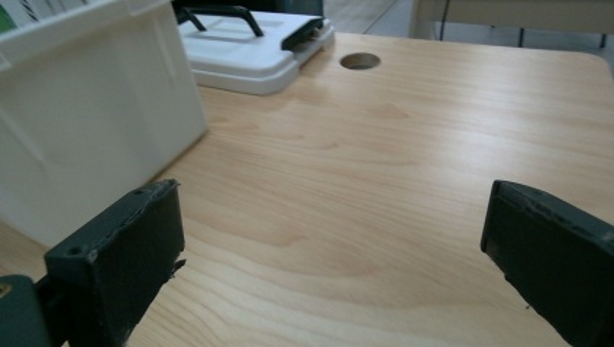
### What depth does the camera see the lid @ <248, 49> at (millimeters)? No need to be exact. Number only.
366

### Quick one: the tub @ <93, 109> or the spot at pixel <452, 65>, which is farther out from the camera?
spot at pixel <452, 65>

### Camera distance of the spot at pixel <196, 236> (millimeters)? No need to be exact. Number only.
212

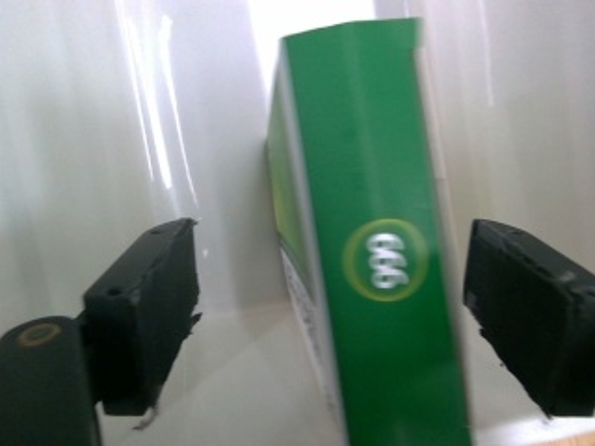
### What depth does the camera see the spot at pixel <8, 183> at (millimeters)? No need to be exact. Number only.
213

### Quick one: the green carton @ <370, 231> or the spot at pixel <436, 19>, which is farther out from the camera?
spot at pixel <436, 19>

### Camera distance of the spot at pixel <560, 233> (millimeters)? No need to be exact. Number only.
226

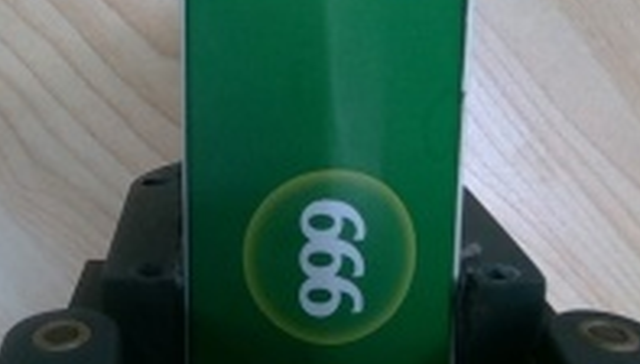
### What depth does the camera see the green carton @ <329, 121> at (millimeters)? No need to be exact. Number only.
74

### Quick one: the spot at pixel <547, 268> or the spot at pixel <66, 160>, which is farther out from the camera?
spot at pixel <547, 268>

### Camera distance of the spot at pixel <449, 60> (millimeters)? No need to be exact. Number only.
75

